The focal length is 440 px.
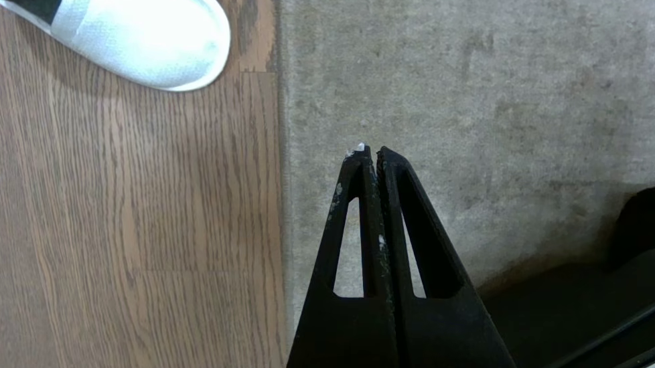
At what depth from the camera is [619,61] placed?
427 millimetres

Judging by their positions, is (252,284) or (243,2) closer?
(243,2)

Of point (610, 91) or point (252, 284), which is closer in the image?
point (610, 91)

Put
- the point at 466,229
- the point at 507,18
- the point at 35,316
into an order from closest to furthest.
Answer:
the point at 507,18 < the point at 466,229 < the point at 35,316

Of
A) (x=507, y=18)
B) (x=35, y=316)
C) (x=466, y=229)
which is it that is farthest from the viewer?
(x=35, y=316)

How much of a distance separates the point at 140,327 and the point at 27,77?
315 millimetres

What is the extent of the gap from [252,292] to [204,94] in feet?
0.780

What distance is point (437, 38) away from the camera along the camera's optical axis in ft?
1.401

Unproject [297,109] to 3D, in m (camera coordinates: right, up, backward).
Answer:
(-0.031, 0.077, -0.452)

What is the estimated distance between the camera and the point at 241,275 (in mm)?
522

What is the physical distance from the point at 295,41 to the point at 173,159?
184 millimetres

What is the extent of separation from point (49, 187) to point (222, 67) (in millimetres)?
253

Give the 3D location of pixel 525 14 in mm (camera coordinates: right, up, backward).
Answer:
(192, 165, -417)

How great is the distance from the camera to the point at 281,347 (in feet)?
1.789

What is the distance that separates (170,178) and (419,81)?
0.948ft

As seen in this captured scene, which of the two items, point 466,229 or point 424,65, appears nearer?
point 424,65

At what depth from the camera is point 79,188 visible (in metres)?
0.498

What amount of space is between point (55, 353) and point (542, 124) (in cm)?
64.8

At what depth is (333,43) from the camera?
0.432 meters

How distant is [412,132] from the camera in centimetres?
45.6

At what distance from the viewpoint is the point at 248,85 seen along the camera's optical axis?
453mm

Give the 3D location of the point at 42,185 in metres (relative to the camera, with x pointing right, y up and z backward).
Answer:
(-0.324, -0.002, -0.500)

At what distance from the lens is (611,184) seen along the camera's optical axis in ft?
1.526
